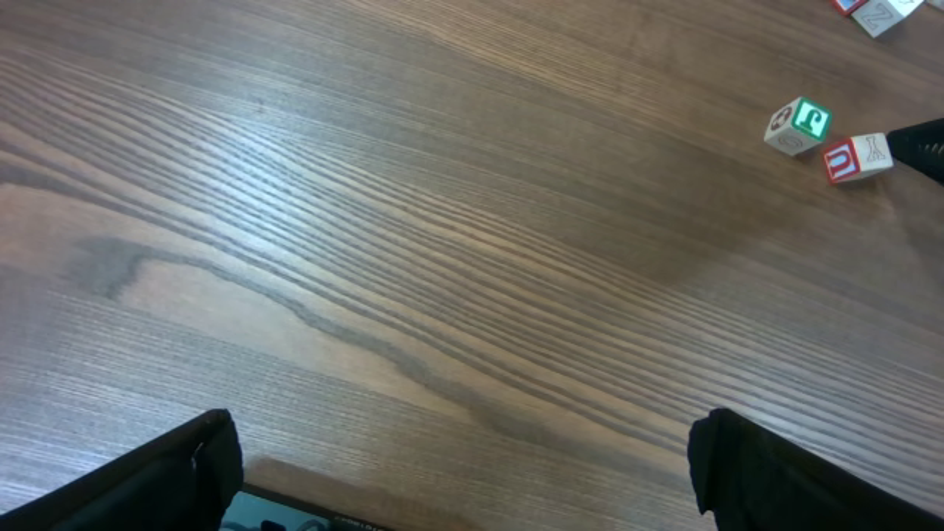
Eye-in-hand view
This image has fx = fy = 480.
Along the gripper's pointing direction, would the green-faced cube at pixel 798,127 lie beyond a 14 cm advance?
Yes.

How far does the arm still need to advance before the fingertips are even with the red-faced cube at pixel 857,157? Roughly is fine.
Approx. 30 cm.

For alignment with the red-faced cube at pixel 857,157, is a rightward move of the end effector required?
Yes.

which direction should the robot hand go, and how much, to face the green-faced cube at pixel 798,127 straight on
Roughly is fine.
26 cm right and 1 cm up, then it's aligned.

